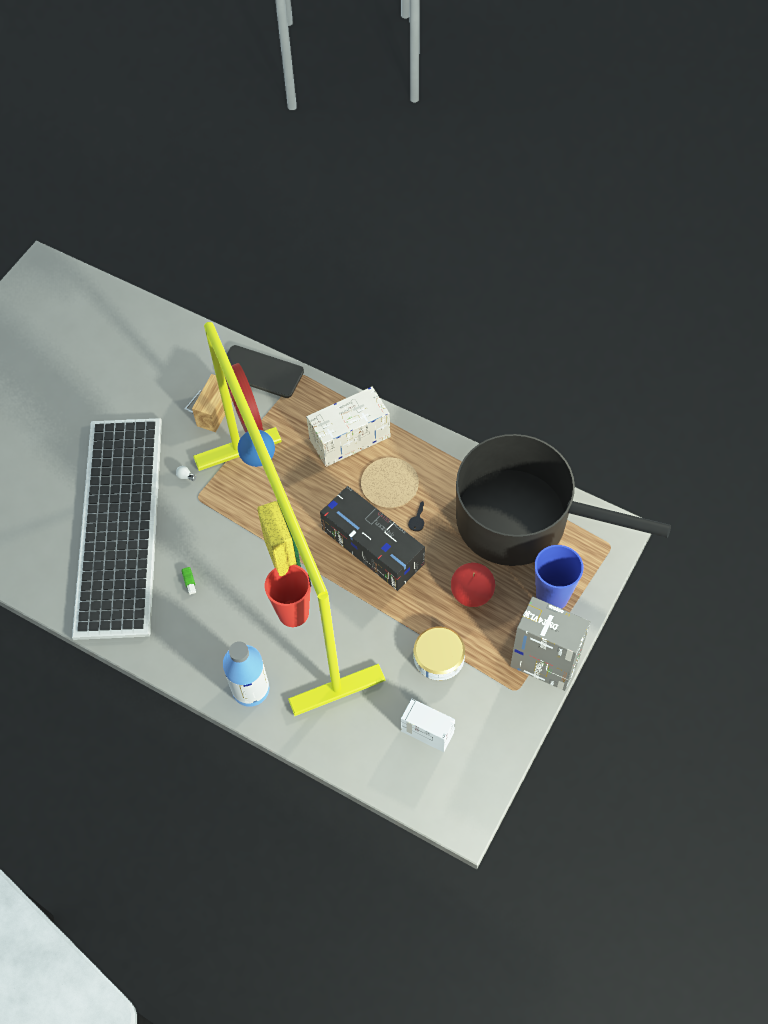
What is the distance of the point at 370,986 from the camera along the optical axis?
2655 mm

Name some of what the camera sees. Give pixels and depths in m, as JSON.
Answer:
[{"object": "ball", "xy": [251, 451], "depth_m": 1.895}, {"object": "bottle", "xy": [246, 674], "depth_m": 1.966}]

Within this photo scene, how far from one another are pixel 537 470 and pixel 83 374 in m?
0.880

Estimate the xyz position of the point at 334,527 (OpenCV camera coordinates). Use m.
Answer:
(-0.085, 0.027, 2.168)

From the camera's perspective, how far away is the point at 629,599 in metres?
3.073

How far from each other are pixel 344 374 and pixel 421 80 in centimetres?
113.8

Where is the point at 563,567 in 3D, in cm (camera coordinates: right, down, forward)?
(30.1, 9.3, 211.6)

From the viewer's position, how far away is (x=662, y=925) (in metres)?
2.702

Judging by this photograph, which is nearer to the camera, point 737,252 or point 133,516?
point 133,516

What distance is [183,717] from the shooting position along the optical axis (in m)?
2.951

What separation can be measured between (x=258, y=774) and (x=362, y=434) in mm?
998

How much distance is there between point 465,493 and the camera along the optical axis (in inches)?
88.58

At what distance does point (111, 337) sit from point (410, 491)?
0.676 m

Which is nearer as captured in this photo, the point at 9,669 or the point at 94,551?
the point at 94,551

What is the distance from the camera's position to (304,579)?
75.02 inches

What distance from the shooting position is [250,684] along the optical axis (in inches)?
78.34

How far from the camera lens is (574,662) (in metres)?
1.990
